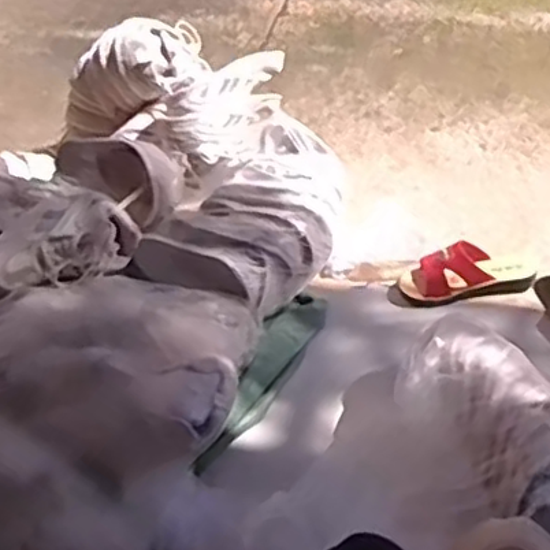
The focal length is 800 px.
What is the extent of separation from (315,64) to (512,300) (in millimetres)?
906

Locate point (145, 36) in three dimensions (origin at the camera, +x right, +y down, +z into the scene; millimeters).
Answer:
(-212, -399, 1370)

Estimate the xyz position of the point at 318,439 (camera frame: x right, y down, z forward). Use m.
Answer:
(0.065, 0.239, 1.169)

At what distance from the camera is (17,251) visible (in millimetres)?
1209

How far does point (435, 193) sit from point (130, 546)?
885 millimetres

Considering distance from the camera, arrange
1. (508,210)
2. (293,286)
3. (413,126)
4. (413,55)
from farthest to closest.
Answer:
(413,55) > (413,126) > (508,210) > (293,286)

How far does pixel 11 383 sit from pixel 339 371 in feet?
1.56

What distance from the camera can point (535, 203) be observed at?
1512mm

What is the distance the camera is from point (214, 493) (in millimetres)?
1098

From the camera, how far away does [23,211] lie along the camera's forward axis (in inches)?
48.43

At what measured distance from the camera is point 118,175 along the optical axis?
4.276ft

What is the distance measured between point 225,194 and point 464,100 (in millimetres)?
742

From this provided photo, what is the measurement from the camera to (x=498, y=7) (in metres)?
2.10

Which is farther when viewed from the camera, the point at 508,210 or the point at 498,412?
the point at 508,210

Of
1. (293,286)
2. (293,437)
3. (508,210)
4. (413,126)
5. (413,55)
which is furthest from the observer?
(413,55)

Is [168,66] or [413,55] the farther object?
[413,55]

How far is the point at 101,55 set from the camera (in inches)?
55.49

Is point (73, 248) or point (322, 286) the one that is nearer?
point (73, 248)

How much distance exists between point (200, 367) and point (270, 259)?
24.8cm

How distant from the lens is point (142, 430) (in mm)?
1051

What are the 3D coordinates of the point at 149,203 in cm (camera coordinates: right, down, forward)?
(-19.1, -11.3, 128.1)

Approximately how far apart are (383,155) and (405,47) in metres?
0.46

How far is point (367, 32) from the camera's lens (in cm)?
206.2
